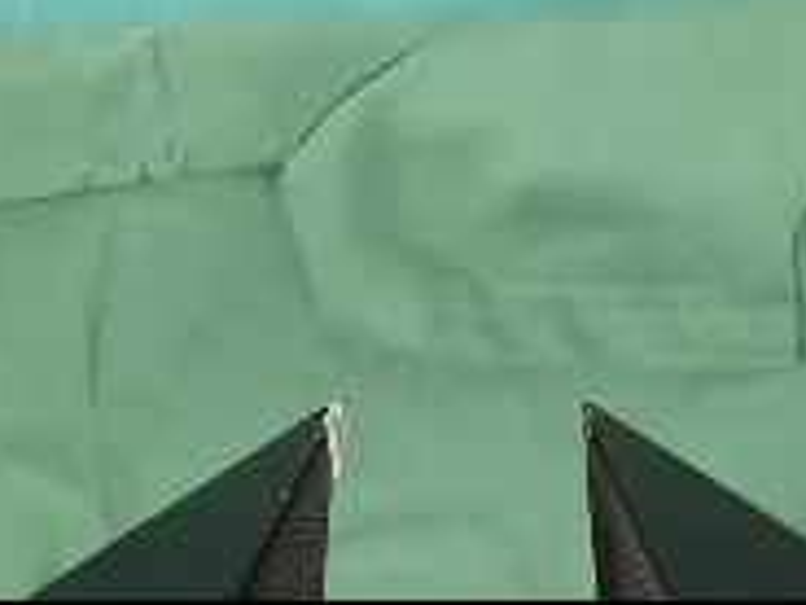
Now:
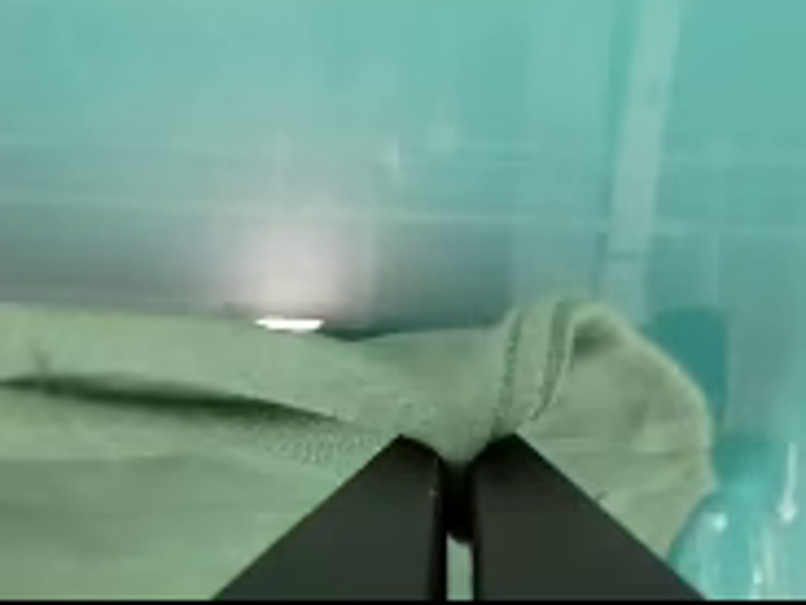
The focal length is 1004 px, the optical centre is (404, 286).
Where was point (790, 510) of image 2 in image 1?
out of view
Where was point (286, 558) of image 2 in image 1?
on the gripper
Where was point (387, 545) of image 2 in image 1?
on the gripper
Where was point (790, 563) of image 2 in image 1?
out of view
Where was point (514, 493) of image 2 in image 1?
on the gripper
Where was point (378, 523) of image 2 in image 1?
on the gripper
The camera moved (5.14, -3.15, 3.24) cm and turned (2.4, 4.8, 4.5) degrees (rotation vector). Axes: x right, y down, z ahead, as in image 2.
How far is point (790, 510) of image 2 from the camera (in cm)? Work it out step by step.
Same point in image 1: out of view, so can't triangulate
Depth ~ 31.8 cm
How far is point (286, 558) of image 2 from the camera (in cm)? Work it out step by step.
Same point in image 1: it moves with the camera, so can't triangulate
Depth ~ 11.3 cm
